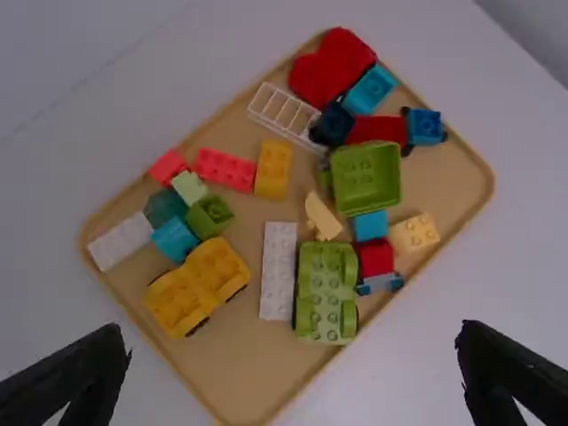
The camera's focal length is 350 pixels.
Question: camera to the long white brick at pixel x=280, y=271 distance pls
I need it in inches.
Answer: 13.5 inches.

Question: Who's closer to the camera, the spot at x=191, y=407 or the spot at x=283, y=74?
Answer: The spot at x=191, y=407.

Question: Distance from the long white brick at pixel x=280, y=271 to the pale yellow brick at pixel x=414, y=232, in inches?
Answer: 5.5 inches.

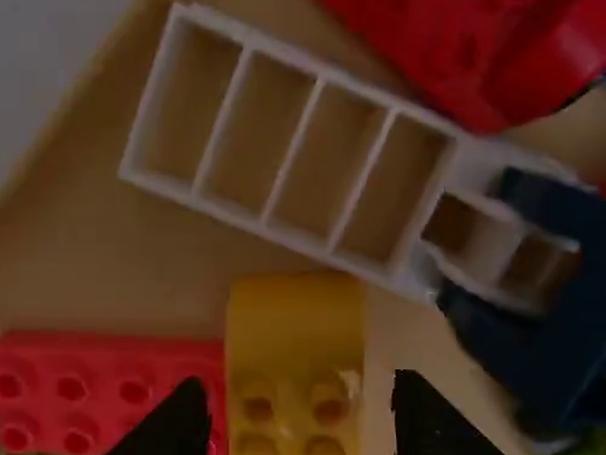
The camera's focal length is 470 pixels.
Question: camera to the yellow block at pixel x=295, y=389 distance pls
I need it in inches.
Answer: 4.2 inches.

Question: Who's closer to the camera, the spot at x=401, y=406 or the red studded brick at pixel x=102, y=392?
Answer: The spot at x=401, y=406.

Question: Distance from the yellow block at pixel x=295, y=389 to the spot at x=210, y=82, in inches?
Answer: 2.9 inches.

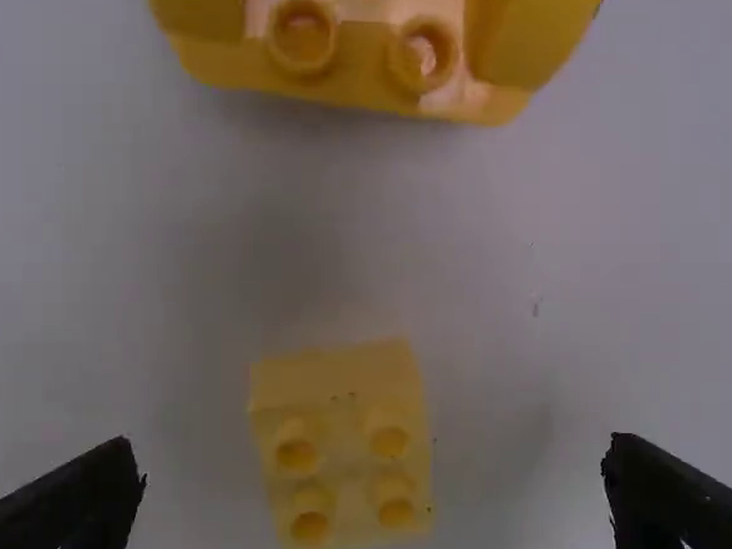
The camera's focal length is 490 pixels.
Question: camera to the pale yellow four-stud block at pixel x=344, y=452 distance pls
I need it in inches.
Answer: 3.4 inches.

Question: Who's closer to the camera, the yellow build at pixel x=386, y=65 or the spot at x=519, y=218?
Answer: The yellow build at pixel x=386, y=65.

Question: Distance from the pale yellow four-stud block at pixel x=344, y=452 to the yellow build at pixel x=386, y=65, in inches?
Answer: 2.5 inches.

